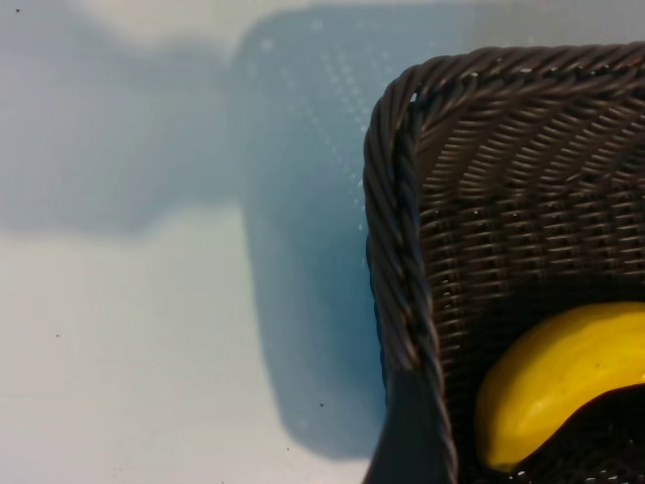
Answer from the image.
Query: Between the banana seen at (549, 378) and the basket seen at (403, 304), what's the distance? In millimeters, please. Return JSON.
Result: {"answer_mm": 91}
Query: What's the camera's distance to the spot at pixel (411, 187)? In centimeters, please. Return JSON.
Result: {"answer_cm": 15.0}
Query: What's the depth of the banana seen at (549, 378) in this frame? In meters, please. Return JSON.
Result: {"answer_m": 0.200}
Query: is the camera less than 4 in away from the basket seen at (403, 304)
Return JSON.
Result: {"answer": false}
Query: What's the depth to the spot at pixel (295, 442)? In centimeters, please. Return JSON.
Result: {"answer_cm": 21.4}
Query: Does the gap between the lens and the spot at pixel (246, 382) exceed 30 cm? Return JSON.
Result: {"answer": false}
